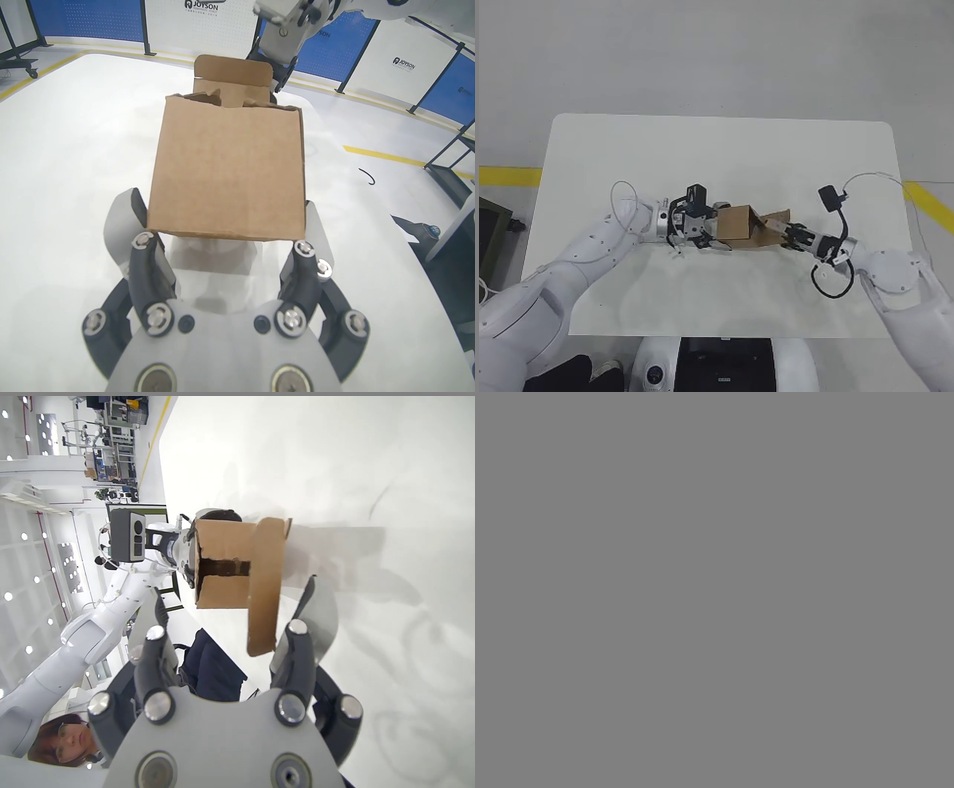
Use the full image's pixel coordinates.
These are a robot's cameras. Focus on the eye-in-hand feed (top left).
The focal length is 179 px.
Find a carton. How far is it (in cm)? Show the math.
Position in the image: (228, 167)
Edge pixels: (158, 143), (303, 152)
Span in pixels = √((303 − 158)² + (152 − 143)²) = 145 px
Physical span ≈ 8.3 cm
Distance = focal length × physical span / span in pixels = 179 × 8.3 / 145 = 10.2 cm
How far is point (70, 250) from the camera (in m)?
0.134
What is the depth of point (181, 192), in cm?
9.5
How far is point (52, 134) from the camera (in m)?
0.212
